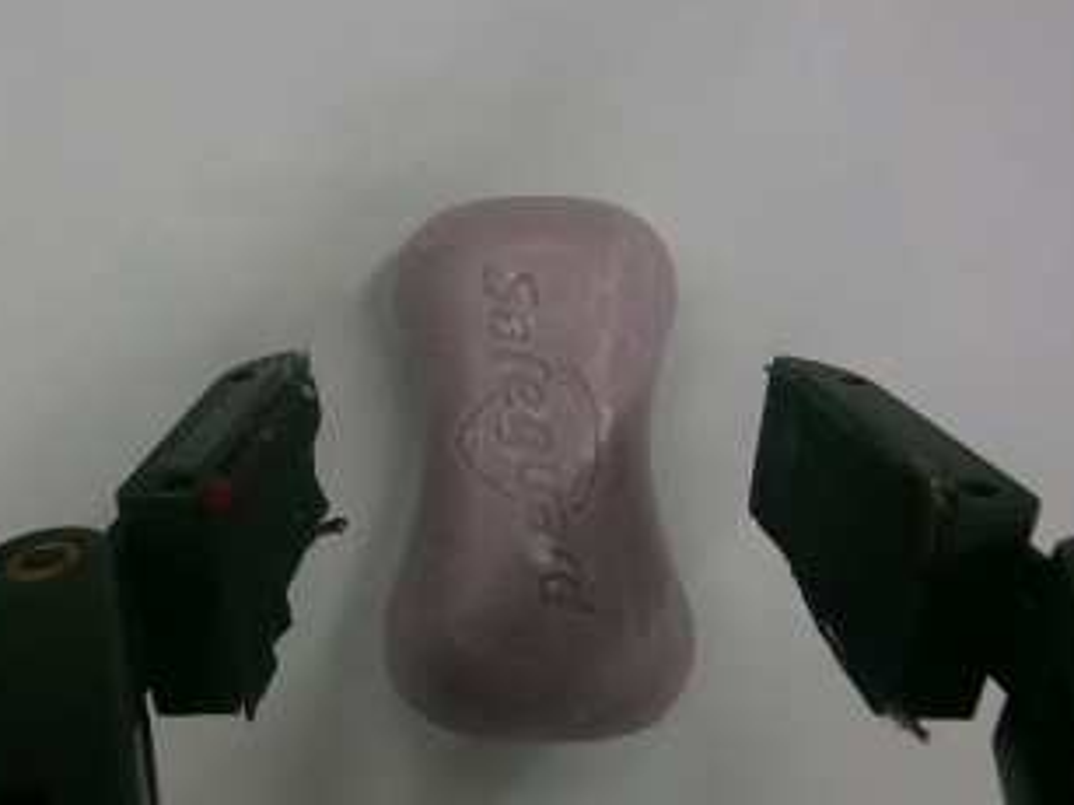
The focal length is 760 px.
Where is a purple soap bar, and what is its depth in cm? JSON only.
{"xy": [537, 607], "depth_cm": 11.6}
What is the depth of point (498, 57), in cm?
17.4
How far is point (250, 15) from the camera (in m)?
0.181
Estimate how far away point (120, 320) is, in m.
0.165
